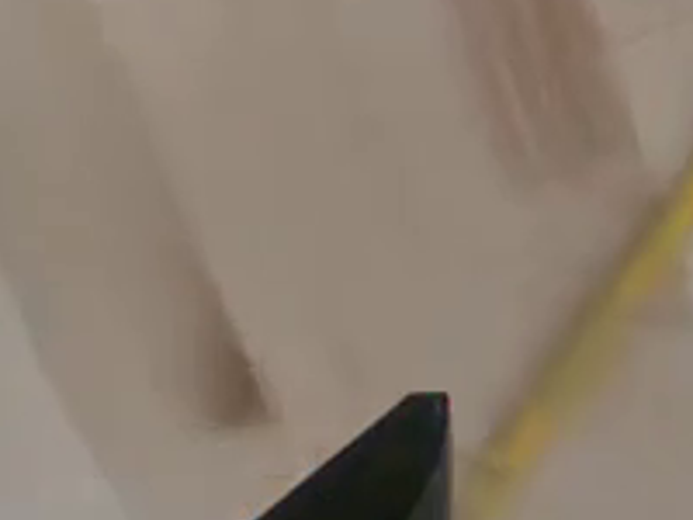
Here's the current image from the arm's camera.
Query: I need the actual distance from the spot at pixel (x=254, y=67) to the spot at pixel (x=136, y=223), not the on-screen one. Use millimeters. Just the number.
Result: 44
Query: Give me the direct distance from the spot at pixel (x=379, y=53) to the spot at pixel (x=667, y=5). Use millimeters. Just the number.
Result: 56
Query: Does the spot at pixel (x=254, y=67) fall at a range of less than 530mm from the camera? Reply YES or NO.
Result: YES.
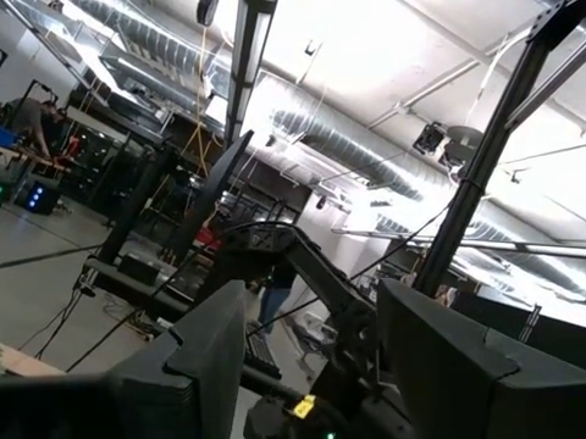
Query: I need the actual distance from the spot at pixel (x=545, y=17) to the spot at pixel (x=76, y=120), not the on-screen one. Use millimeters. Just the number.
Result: 5887
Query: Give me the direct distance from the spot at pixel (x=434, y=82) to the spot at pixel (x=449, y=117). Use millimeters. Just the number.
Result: 504
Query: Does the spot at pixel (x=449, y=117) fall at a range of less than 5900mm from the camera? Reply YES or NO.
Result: YES.
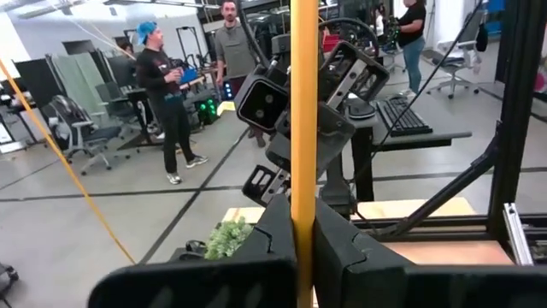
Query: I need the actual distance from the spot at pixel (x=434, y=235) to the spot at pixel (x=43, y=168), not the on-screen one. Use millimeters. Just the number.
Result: 5681
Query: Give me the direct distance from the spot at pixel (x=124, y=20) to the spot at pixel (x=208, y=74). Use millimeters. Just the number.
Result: 1709
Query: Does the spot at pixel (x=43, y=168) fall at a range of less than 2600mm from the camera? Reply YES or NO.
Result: NO.
